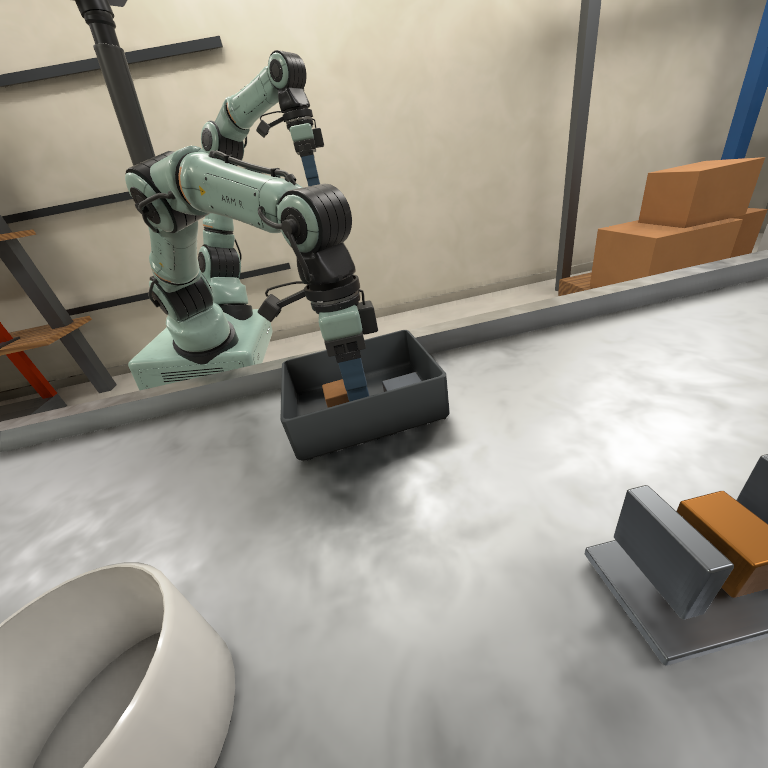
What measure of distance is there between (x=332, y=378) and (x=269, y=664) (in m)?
0.41

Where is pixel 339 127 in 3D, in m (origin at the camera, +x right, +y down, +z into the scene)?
(-0.327, -1.887, 2.520)

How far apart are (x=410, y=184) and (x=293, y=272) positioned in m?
1.21

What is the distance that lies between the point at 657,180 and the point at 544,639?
2.92m

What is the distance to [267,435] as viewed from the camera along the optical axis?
0.52 m

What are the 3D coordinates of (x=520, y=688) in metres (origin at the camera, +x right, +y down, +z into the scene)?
(0.091, 0.203, 0.228)

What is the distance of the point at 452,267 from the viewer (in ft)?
10.39

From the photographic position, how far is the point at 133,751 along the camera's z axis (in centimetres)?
17.1

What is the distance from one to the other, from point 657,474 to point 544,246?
3.40m

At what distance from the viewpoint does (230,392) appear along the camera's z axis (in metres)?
0.62

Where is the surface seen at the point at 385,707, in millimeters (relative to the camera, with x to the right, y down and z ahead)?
(1, 219, 232)

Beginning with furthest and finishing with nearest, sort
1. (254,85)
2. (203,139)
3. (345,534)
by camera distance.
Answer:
(203,139) → (254,85) → (345,534)

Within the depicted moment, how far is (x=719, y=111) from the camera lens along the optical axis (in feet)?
9.39

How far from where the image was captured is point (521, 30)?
7.898 feet

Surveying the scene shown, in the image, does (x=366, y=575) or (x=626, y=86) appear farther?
(x=626, y=86)

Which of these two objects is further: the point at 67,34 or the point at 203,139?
the point at 67,34

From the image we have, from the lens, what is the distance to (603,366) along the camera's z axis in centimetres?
52.1

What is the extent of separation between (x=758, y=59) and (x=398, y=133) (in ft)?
8.39

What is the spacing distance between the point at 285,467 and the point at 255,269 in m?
2.83

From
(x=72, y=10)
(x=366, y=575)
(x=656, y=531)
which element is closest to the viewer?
(x=656, y=531)

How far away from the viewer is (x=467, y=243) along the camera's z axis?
121.23 inches

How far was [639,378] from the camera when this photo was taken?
48.2 centimetres

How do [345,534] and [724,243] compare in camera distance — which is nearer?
[345,534]
